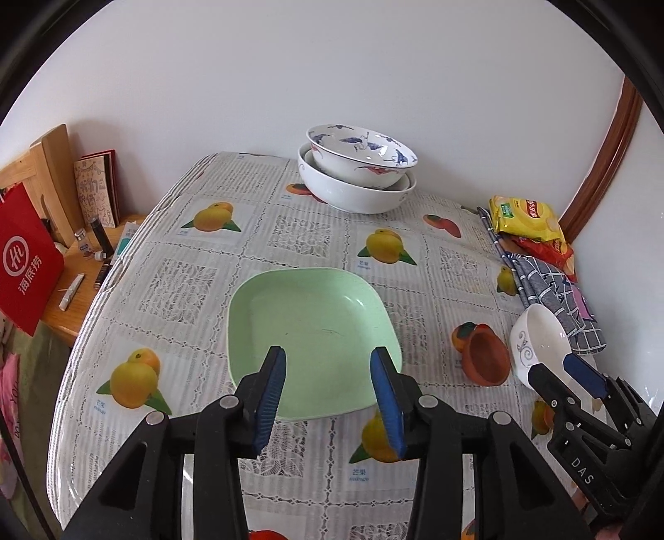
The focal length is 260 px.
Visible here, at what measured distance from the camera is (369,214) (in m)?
0.403

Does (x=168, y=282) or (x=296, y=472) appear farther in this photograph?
(x=168, y=282)

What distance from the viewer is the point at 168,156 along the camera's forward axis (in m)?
0.454

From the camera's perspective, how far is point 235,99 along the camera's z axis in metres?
0.378

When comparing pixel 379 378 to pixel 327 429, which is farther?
pixel 327 429

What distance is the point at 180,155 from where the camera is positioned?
456 millimetres

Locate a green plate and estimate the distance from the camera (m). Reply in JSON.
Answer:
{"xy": [311, 332], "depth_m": 0.243}

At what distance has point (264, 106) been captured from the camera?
394mm

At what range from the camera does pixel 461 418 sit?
70 mm

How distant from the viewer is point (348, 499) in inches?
6.32

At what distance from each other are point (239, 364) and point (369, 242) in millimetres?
237

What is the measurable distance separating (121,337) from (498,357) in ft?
1.399

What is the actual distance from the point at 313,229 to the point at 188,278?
0.178m

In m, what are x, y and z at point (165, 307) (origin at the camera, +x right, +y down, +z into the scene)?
(-0.174, 0.019, 0.234)

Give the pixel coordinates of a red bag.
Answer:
(25, 258)

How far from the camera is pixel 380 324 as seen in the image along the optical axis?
0.778 ft

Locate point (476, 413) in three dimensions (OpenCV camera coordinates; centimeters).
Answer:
(16.7, 13.9, 22.7)

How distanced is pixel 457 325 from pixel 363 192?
21.4 cm

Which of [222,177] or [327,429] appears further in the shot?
[222,177]
